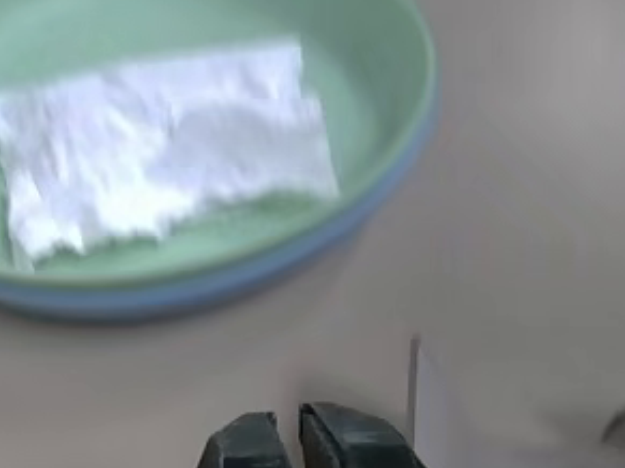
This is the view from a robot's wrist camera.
Input: If the camera rolled a full turn around its lens axis, which side of the image would the white tissue be on, left or right?
Output: Left
Input: With col = int(2 * x / width), which index would the white tissue get, column 0 or column 1?
Output: Column 0
